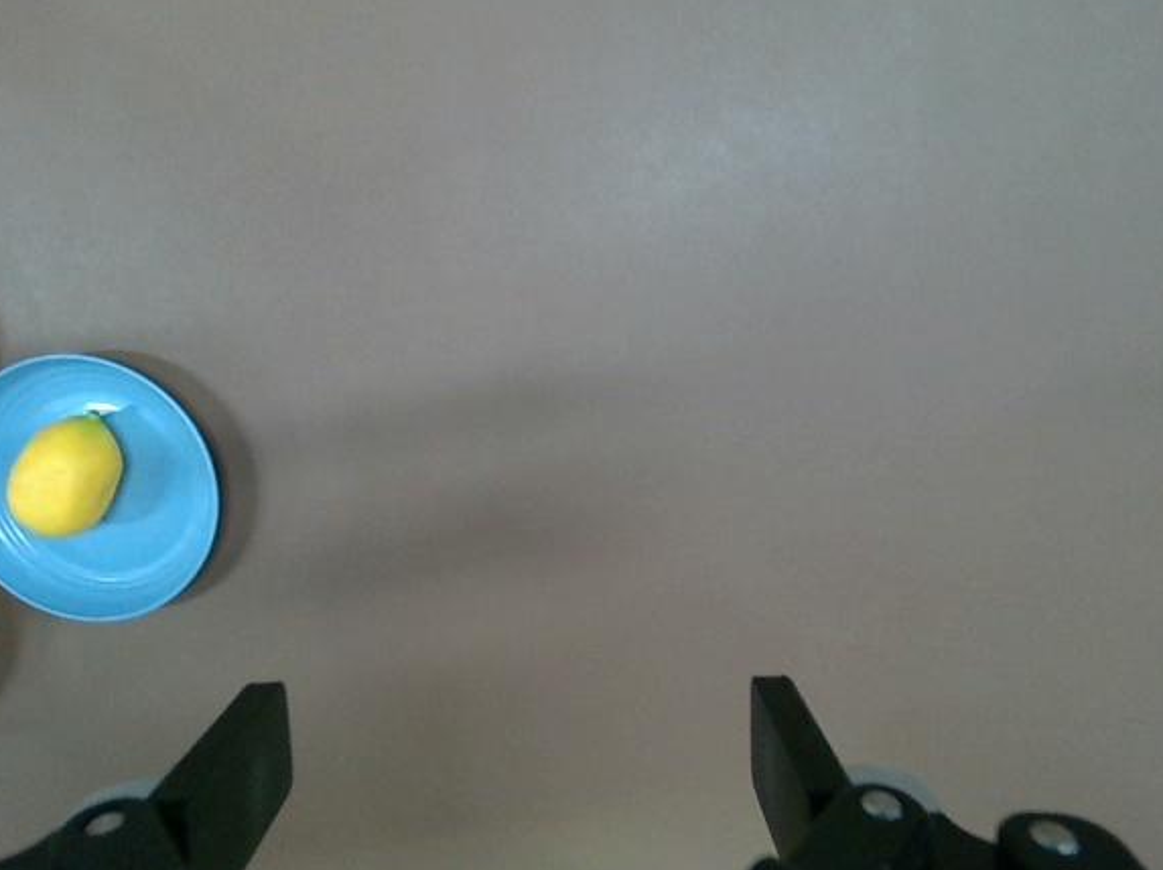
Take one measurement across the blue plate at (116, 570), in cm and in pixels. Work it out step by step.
Physical size: about 19.5 cm
Edges: (82, 355), (82, 619)
Size in the image = 619 - 355 = 264 px
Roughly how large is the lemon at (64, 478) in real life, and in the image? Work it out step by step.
Physical size: about 7.2 cm
Edges: (40, 431), (89, 527)
Size in the image = sqrt((89 - 40)^2 + (527 - 431)^2) = 108 px
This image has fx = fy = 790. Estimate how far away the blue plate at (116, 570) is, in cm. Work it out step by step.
Distance = focal length * physical size / size in the image = 790 * 19.5 / 264 = 58.4 cm
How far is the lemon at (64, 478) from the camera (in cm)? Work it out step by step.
Distance = focal length * physical size / size in the image = 790 * 7.2 / 108 = 52.7 cm
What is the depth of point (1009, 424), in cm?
54.0
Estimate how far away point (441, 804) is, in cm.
61.3
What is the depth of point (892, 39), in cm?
49.6
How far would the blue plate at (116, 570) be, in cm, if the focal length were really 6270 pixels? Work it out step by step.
Distance = focal length * physical size / size in the image = 6270 * 19.5 / 264 = 463.1 cm
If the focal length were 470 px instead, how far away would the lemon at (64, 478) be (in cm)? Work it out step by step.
Distance = focal length * physical size / size in the image = 470 * 7.2 / 108 = 31.3 cm
